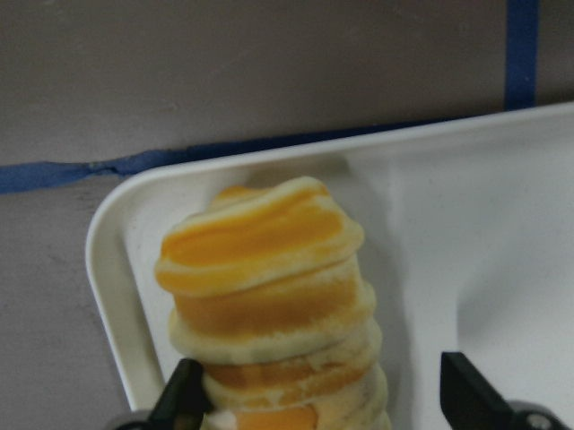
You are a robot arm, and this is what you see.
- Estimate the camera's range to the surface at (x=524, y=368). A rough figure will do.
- 165 mm or so.
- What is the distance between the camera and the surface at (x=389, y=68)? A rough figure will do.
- I'd say 137 mm.
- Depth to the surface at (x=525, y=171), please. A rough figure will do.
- 143 mm or so.
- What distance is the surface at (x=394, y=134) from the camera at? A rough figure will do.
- Maybe 136 mm.
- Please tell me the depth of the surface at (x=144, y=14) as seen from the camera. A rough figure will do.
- Somewhere near 134 mm.
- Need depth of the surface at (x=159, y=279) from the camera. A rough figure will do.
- Close to 122 mm.
